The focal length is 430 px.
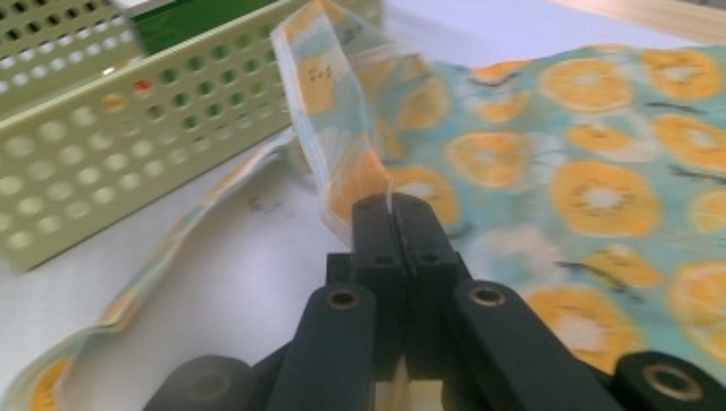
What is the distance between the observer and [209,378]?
55 mm

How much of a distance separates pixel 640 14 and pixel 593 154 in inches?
9.06

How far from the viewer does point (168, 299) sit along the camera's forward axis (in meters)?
0.21

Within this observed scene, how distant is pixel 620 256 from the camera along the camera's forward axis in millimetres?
192

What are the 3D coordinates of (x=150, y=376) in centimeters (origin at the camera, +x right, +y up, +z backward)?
(-9.2, -7.4, -18.1)

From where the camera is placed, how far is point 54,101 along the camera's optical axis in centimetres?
19.1

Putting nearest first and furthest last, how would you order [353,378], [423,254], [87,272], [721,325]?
[353,378]
[423,254]
[721,325]
[87,272]

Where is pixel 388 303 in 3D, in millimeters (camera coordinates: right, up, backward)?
(5, -18, -79)

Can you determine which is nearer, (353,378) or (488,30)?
(353,378)

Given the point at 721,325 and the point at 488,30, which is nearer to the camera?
the point at 721,325

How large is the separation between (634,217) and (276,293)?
6.86 inches

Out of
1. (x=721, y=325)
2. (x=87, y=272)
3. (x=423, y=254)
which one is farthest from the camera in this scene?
(x=87, y=272)

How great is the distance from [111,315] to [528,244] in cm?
19.9

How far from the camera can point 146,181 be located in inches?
9.54

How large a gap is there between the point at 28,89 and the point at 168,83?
21.7 cm

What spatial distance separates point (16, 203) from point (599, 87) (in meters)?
0.33

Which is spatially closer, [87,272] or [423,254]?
[423,254]

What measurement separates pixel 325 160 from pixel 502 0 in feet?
1.07

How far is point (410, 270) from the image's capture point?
79 mm

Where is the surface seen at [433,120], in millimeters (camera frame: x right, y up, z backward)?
(42, 51, -259)

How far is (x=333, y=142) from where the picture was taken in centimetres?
13.0

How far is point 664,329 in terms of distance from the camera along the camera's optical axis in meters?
0.17

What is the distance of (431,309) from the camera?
78mm
